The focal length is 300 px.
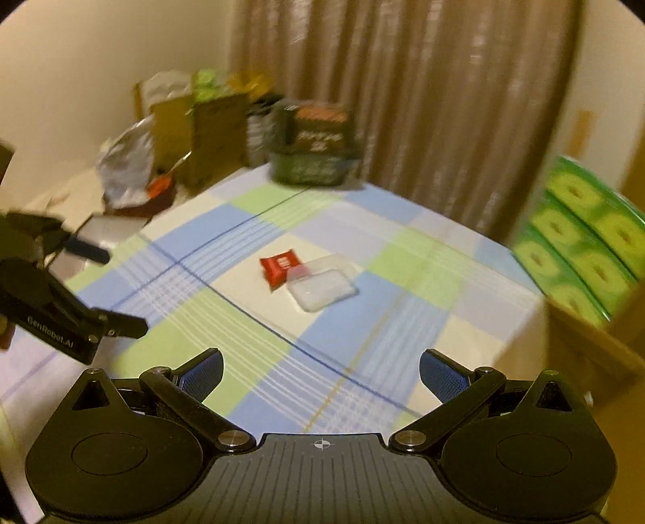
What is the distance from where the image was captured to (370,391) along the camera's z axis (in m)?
0.292

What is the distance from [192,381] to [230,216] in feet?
1.419

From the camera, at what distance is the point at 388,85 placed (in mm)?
1123

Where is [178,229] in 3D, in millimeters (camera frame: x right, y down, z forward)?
(-230, -80, 445)

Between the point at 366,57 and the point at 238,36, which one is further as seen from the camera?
the point at 238,36

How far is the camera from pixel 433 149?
1.252 m

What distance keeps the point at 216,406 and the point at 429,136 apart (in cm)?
138.4

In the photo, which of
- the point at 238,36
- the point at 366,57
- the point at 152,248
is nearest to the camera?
the point at 152,248

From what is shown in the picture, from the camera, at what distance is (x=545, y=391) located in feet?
0.211

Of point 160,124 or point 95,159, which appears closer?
point 160,124

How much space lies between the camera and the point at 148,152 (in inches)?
36.06

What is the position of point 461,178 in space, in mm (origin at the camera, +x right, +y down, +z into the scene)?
(647, -466, 1238)

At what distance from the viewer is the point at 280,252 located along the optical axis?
1.435ft

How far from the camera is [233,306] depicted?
0.351m

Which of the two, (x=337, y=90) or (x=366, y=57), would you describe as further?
(x=337, y=90)

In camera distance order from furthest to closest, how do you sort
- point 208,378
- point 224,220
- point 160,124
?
1. point 160,124
2. point 224,220
3. point 208,378

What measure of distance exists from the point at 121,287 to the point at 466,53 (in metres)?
1.424

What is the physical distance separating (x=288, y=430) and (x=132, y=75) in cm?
171.5

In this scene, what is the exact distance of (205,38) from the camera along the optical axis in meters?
1.256

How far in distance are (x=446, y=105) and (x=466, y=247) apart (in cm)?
95.5

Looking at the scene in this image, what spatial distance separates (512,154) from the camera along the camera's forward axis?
3.378 feet

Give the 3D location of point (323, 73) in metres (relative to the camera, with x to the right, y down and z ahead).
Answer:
(0.012, -0.999, 1.225)

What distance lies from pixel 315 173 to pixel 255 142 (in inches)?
38.15
